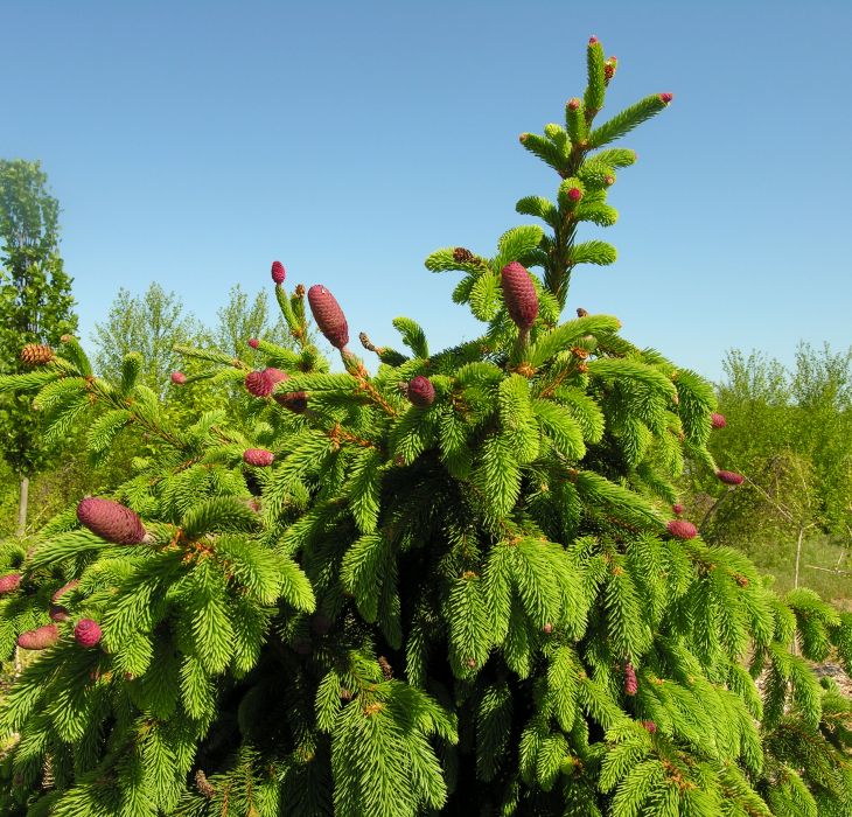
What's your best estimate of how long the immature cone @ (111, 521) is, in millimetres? 65 millimeters
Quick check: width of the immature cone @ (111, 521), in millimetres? 35 millimeters
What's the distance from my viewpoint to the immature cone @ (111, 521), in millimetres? 691 millimeters
